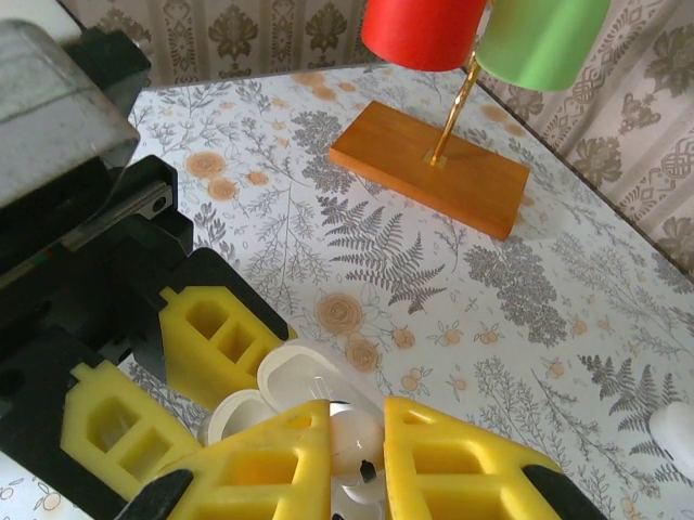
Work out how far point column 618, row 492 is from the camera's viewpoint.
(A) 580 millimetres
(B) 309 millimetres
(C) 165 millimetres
B
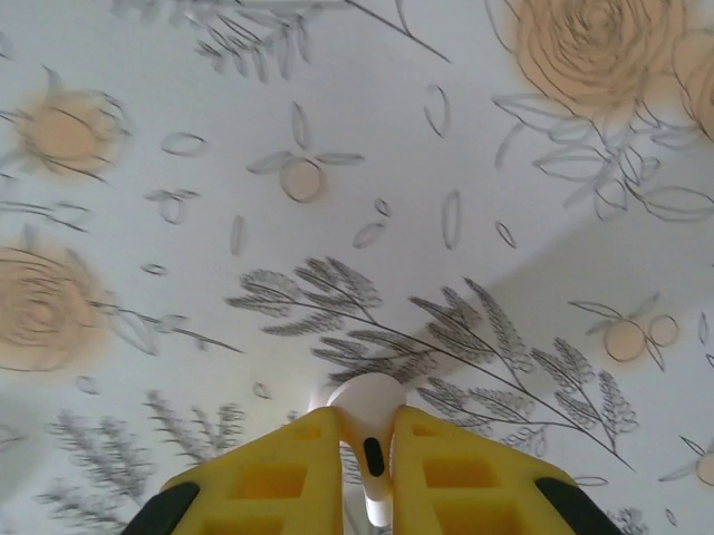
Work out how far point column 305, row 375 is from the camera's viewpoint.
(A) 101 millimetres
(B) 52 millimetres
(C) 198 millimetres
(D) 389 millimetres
A
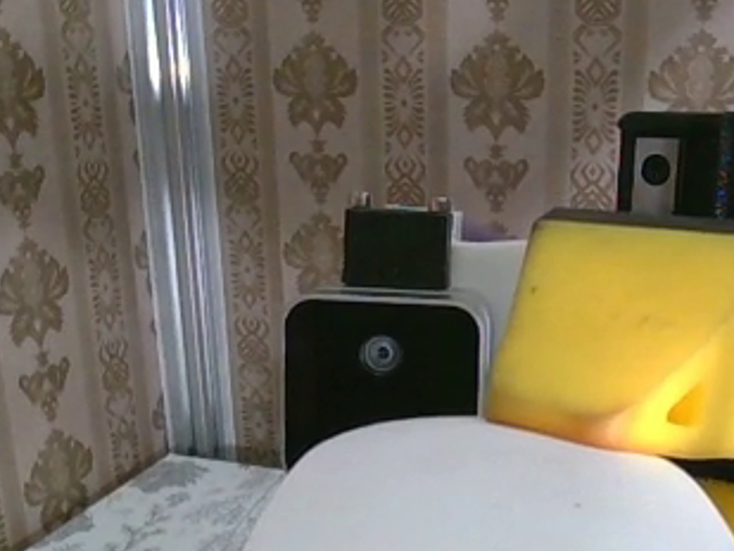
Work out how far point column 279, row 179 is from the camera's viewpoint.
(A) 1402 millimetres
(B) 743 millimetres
B
